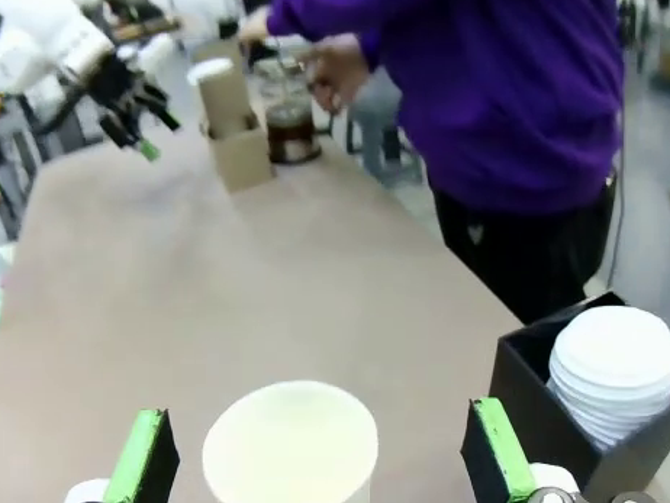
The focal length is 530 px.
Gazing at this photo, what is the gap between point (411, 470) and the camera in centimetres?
41.2

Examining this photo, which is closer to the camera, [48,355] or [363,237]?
[48,355]

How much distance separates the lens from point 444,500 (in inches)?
15.12

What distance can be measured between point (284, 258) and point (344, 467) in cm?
40.3

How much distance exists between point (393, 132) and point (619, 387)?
247.6cm

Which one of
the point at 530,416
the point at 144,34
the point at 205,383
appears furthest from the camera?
the point at 144,34

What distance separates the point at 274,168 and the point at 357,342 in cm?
44.4

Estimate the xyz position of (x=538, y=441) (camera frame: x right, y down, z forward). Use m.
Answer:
(0.133, 0.119, 0.309)

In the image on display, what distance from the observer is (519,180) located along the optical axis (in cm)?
60.4

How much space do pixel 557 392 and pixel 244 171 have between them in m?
0.635

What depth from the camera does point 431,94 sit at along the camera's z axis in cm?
63.9

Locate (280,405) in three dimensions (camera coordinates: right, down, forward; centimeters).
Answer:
(-3.0, 8.7, 29.0)

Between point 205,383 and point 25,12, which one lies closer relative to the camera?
point 205,383

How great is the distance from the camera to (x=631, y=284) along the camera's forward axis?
6.177ft

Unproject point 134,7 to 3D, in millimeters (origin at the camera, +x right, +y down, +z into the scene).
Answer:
(-939, -1193, 2247)

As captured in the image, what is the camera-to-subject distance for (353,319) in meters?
0.573

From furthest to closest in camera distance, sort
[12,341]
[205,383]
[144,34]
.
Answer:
[144,34] → [12,341] → [205,383]

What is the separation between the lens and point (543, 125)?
56.3 centimetres

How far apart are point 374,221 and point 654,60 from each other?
4784mm

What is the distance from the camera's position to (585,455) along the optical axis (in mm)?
265

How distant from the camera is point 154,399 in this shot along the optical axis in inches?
19.56

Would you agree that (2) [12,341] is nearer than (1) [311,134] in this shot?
Yes

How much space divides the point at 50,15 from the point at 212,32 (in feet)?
17.751
